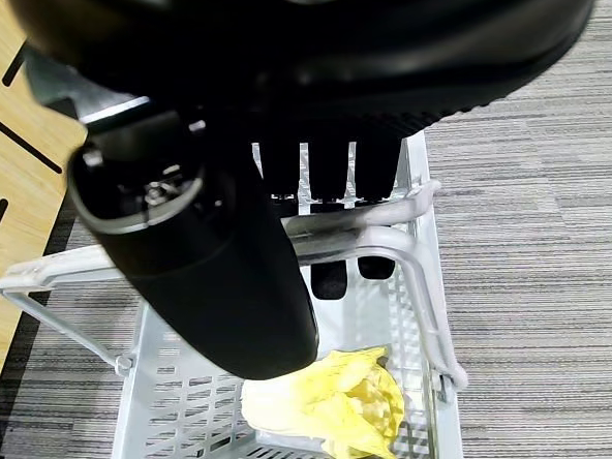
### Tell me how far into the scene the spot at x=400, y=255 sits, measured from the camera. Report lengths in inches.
4.3 inches

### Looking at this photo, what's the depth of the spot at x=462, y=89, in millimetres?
54 millimetres

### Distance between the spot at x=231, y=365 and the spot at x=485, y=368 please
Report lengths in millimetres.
590 millimetres

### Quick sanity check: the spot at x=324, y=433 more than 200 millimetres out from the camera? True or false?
true

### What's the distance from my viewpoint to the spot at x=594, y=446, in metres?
0.465 metres

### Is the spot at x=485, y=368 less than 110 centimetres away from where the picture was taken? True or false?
true

